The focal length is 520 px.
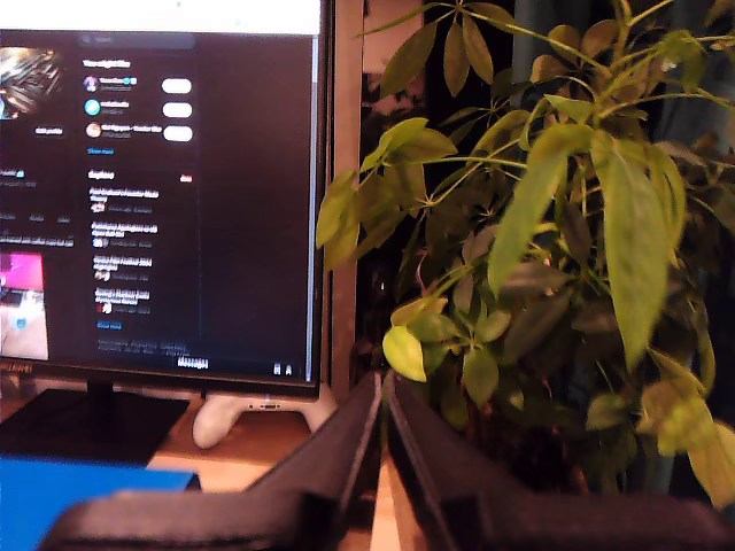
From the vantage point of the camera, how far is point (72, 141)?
430 millimetres

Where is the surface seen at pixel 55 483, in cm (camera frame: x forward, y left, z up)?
(34.3, 20.8, -13.7)

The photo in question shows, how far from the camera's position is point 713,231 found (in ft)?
1.415

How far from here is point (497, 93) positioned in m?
0.498

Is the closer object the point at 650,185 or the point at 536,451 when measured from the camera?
the point at 650,185

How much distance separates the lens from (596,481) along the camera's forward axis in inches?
18.50

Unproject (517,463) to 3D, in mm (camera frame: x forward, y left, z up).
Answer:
(512, -140, -184)

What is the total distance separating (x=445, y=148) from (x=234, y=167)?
175 mm

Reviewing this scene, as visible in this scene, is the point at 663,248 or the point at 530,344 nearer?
the point at 663,248

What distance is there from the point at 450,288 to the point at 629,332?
236mm

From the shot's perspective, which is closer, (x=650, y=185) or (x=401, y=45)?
(x=650, y=185)

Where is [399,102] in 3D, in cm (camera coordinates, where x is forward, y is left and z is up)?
(51.7, -2.4, 17.1)

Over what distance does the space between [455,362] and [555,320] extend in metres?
0.089

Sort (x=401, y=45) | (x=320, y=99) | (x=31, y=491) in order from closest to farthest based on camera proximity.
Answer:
(x=31, y=491)
(x=320, y=99)
(x=401, y=45)

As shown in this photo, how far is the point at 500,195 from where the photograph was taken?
510 millimetres

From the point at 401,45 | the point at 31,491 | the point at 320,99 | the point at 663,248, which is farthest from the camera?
the point at 401,45

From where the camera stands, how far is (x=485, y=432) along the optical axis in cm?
49.9

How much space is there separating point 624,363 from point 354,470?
376 mm

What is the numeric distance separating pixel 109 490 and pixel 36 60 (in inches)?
13.28

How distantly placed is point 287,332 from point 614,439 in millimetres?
271

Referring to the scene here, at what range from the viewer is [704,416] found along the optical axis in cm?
33.7

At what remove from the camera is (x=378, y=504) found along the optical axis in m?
0.490

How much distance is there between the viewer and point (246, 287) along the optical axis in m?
0.439
